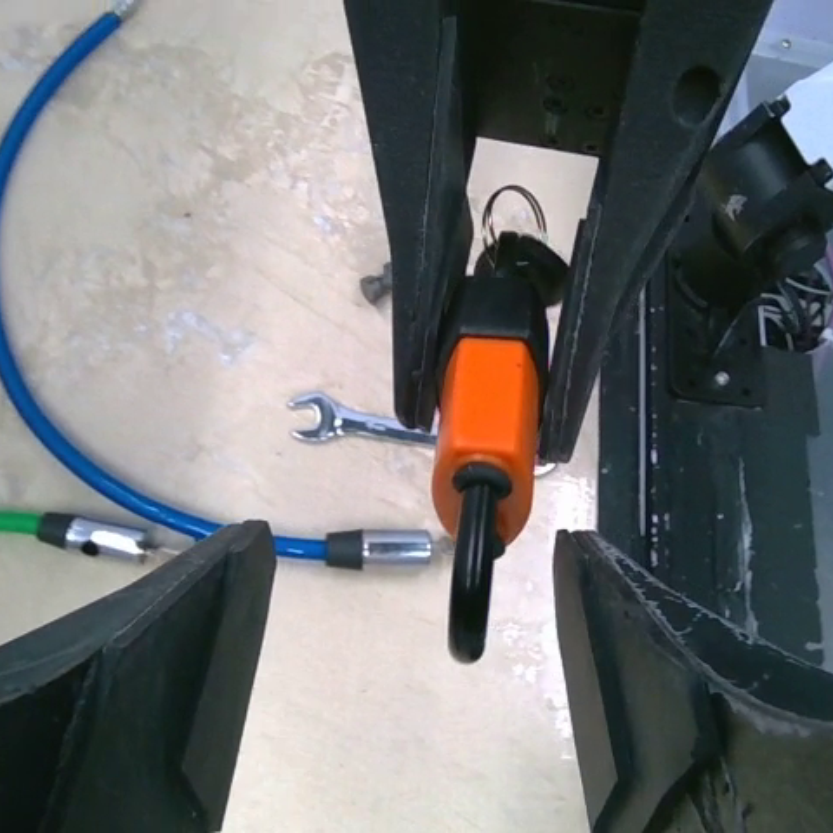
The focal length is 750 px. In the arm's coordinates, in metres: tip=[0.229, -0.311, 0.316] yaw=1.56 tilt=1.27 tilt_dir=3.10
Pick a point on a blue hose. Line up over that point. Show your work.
Blue hose: at (299, 547)
Going straight down, the gripper lands at: (371, 684)
Offset right in the picture ~ -0.045 m
Offset up in the picture ~ 0.073 m
Picture right, in the arm's axes = (cos(yaw), sin(yaw)) = (cos(1.56), sin(1.56)) = (0.011, 1.000)
Picture up, in the arm's axes = (-sin(yaw), cos(yaw)) = (-1.000, 0.011)
Move = offset right * picture right + offset up * picture up = -0.045 * (0.011, 1.000) + 0.073 * (-1.000, 0.011) = (-0.073, -0.044) m
Goal = tip + move = (0.229, -0.311) + (-0.073, -0.044) = (0.156, -0.355) m
Distance to move = sqrt((-0.073)**2 + (-0.044)**2) = 0.085 m
Already lined up (within 0.02 m)? 0.085 >= 0.02, so no
